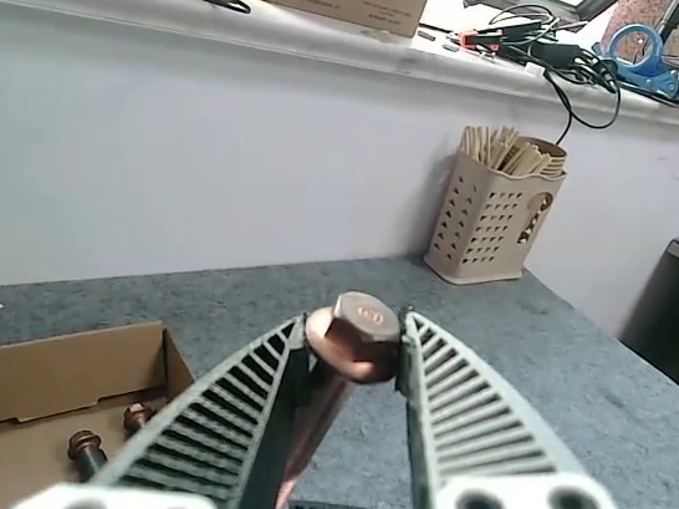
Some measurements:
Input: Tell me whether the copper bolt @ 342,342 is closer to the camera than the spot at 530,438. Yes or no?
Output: no
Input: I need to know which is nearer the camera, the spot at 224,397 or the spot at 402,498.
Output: Looks like the spot at 224,397.
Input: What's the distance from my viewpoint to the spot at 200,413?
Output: Approximately 0.096 meters.
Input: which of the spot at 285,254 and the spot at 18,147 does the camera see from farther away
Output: The spot at 285,254.
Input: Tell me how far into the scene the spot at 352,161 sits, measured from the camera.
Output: It's about 0.612 meters away.
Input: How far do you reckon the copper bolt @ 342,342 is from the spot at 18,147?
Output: Best guess: 0.422 meters.
